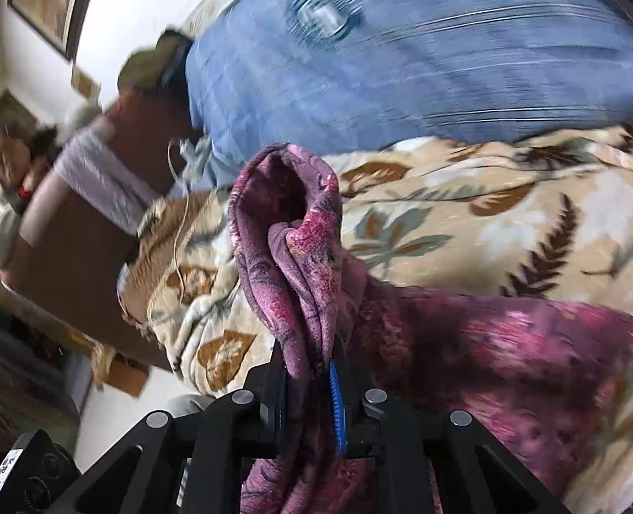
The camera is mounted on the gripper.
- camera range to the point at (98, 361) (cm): 111.9
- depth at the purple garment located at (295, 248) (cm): 9.6
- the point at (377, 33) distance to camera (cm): 32.9
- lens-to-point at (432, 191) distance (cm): 35.9
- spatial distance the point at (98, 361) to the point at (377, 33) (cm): 177.2
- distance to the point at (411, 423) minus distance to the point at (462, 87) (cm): -25.3
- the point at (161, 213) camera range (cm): 63.8
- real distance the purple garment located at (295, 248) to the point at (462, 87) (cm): 39.7
